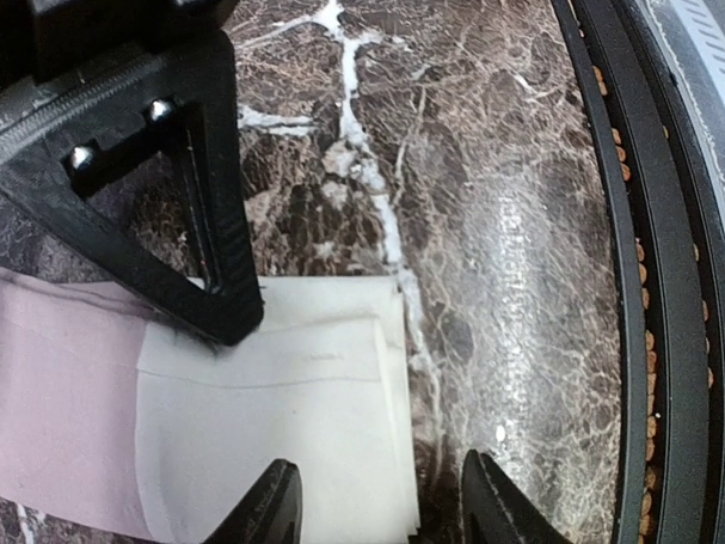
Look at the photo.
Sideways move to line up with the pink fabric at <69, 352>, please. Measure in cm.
Left: 11 cm.

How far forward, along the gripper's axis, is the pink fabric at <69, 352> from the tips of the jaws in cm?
About 3 cm.

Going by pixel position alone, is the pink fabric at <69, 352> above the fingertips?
Yes.

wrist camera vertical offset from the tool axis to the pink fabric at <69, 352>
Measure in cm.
Up: 1 cm.

